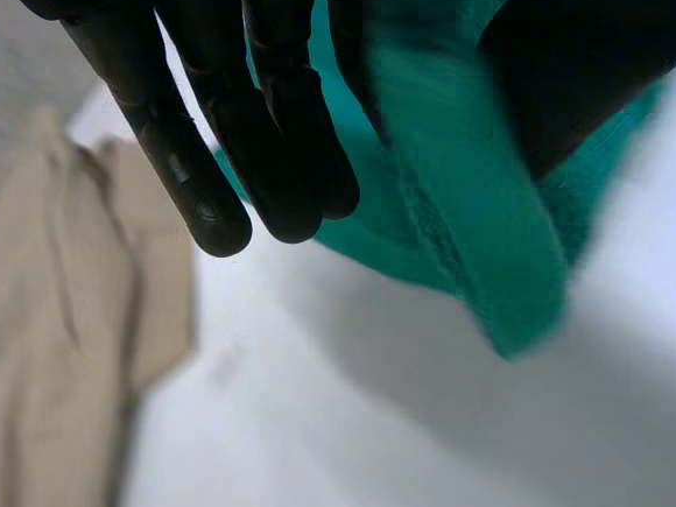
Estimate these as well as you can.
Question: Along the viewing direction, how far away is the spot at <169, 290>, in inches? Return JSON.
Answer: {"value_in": 11.3}

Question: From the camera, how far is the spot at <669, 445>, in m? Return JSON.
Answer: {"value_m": 0.142}

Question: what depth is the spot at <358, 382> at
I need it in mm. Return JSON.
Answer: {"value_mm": 202}

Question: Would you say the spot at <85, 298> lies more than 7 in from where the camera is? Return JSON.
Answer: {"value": true}

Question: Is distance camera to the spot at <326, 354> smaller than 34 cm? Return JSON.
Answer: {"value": true}

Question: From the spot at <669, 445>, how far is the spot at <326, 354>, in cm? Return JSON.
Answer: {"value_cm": 13.3}

